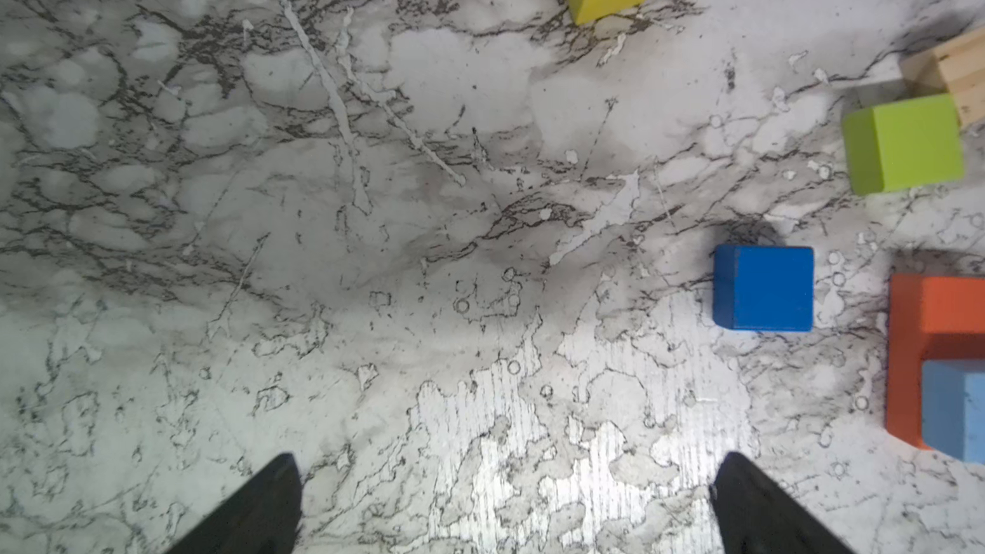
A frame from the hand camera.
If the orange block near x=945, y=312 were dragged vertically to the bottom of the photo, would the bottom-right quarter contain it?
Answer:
yes
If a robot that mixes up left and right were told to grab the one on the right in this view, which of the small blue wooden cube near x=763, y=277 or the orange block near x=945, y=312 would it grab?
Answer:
the small blue wooden cube
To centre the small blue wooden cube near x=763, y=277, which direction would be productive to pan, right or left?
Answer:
right
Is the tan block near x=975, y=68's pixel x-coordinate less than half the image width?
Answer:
no
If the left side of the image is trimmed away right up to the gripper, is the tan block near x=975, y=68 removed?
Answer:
no
